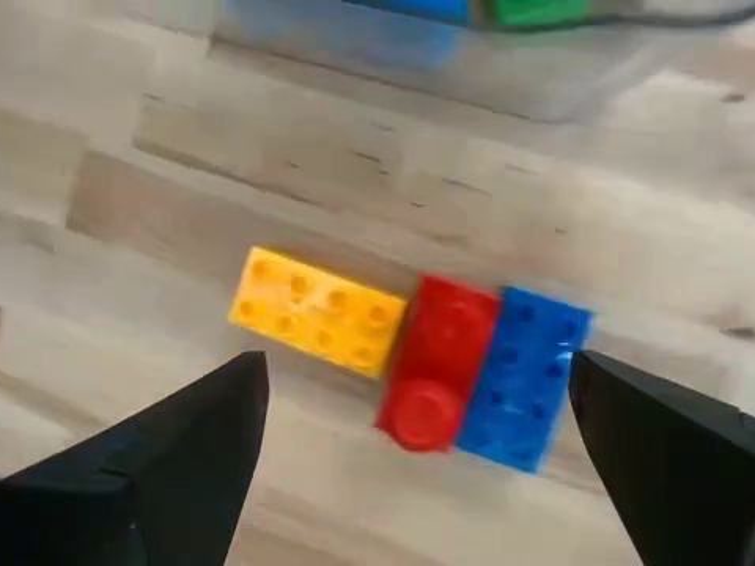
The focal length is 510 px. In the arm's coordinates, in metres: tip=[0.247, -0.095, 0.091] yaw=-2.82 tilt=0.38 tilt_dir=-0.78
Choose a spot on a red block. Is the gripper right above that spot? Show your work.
Red block: at (455, 312)
Where the gripper would land: (443, 330)
Offset right in the picture: about 0.004 m
Offset up in the picture: about 0.007 m
Picture right, in the arm's axes = (cos(yaw), sin(yaw)) = (cos(-2.82), sin(-2.82)) = (-0.949, -0.316)
Picture up, in the arm's axes = (-sin(yaw), cos(yaw)) = (0.316, -0.949)
Move = offset right * picture right + offset up * picture up = 0.004 * (-0.949, -0.316) + 0.007 * (0.316, -0.949) = (-0.002, -0.008) m
Target = tip + move = (0.247, -0.095) + (-0.002, -0.008) = (0.245, -0.103) m
Length of the move = sqrt((-0.002)^2 + (-0.008)^2) = 0.008 m
Lined up (within 0.02 m)? 0.008 < 0.02, so yes
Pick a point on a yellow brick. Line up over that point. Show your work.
Yellow brick: at (301, 305)
Where the gripper would land: (443, 330)
Offset right in the picture: about -0.055 m
Offset up in the picture: about 0.008 m
Picture right, in the arm's axes = (cos(yaw), sin(yaw)) = (cos(-2.82), sin(-2.82)) = (-0.949, -0.316)
Picture up, in the arm's axes = (-sin(yaw), cos(yaw)) = (0.316, -0.949)
Move = offset right * picture right + offset up * picture up = -0.055 * (-0.949, -0.316) + 0.008 * (0.316, -0.949) = (0.055, 0.010) m
Target = tip + move = (0.247, -0.095) + (0.055, 0.010) = (0.302, -0.085) m
Length of the move = sqrt(0.055^2 + 0.010^2) = 0.056 m
Lined up to begin with (within 0.02 m)? 0.056 >= 0.02, so no
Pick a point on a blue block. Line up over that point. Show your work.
Blue block: at (543, 327)
Where the gripper would land: (443, 330)
Offset right in the picture: about 0.036 m
Offset up in the picture: about 0.001 m
Picture right, in the arm's axes = (cos(yaw), sin(yaw)) = (cos(-2.82), sin(-2.82)) = (-0.949, -0.316)
Picture up, in the arm's axes = (-sin(yaw), cos(yaw)) = (0.316, -0.949)
Move = offset right * picture right + offset up * picture up = 0.036 * (-0.949, -0.316) + 0.001 * (0.316, -0.949) = (-0.034, -0.012) m
Target = tip + move = (0.247, -0.095) + (-0.034, -0.012) = (0.213, -0.107) m
Length of the move = sqrt((-0.034)^2 + (-0.012)^2) = 0.036 m
Lined up to begin with (within 0.02 m)? 0.036 >= 0.02, so no
